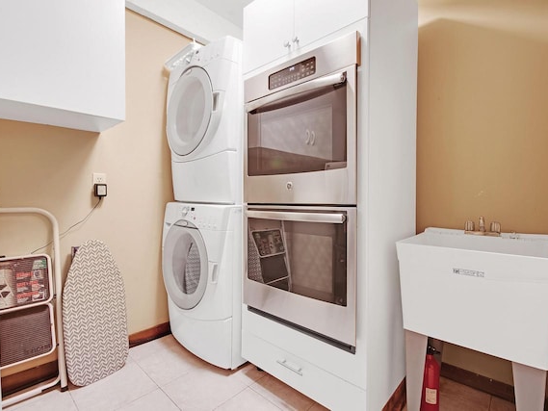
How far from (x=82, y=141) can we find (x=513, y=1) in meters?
2.47

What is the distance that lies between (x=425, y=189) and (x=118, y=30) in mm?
1831

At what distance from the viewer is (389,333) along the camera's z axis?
1263 millimetres

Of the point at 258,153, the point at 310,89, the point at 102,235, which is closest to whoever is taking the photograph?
the point at 310,89

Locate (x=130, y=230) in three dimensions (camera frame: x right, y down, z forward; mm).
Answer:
(-996, 174, 1953)

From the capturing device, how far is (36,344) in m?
1.49

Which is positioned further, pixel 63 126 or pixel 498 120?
pixel 63 126

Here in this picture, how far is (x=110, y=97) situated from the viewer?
138cm

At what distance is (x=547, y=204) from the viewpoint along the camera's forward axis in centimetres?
127

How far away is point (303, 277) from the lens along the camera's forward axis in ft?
4.20

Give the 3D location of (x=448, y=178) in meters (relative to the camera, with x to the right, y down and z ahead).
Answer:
(0.97, -0.15, 1.53)

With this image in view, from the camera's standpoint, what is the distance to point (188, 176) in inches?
71.6

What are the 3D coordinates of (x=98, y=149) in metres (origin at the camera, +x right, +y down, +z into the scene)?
(-1.12, -0.36, 1.80)

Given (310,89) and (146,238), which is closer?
(310,89)

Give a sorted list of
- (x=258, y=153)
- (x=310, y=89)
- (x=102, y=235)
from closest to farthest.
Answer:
(x=310, y=89) < (x=258, y=153) < (x=102, y=235)

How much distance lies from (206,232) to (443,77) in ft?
5.27

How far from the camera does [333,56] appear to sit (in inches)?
43.8

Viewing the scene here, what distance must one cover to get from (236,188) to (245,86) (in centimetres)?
56

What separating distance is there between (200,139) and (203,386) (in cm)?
139

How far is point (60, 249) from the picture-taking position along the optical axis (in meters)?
1.66

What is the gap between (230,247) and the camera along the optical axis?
159 centimetres

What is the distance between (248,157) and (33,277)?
132 centimetres

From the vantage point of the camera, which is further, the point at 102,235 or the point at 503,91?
the point at 102,235
